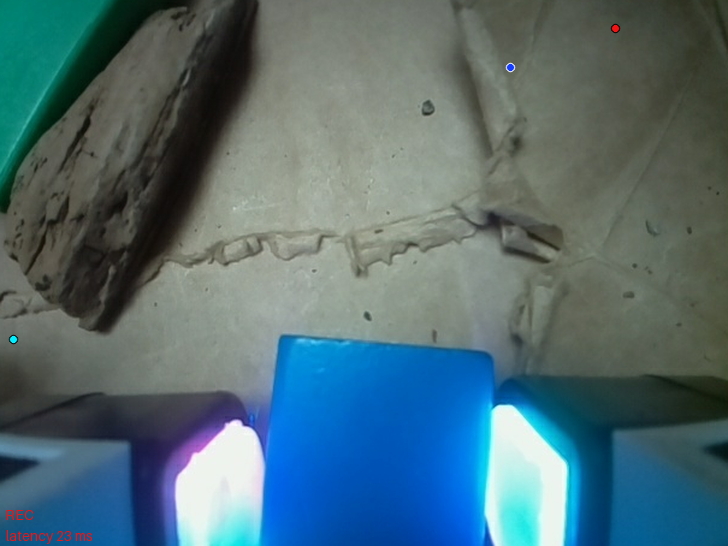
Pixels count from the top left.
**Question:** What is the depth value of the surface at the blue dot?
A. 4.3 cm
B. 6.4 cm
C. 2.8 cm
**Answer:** B. 6.4 cm

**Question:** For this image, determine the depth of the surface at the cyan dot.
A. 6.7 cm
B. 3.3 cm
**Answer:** A. 6.7 cm

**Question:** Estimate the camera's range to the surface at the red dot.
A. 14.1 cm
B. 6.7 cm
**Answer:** B. 6.7 cm

